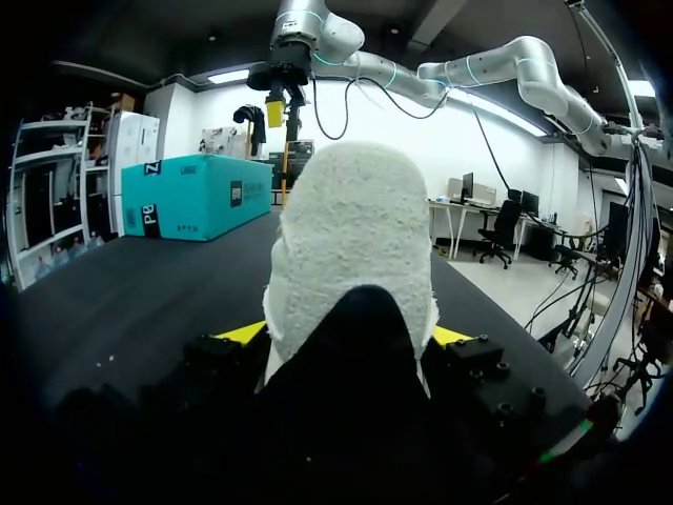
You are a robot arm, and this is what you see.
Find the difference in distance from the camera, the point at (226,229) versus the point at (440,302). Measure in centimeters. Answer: By about 20.3 cm.
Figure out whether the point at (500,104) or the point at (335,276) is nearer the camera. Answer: Should be the point at (335,276).
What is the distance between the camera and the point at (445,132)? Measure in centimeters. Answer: I'd estimate 284.8 cm.
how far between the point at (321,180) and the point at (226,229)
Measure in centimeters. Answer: Looks like 40.2 cm.
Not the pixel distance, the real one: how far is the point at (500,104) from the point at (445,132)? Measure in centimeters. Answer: Roughly 110.0 cm in a straight line.
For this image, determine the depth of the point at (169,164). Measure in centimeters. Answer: Around 29.8 cm.
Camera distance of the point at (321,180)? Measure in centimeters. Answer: Roughly 8.0 cm from the viewpoint.
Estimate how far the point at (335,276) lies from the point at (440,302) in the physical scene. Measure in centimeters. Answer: About 17.3 cm, straight-line.
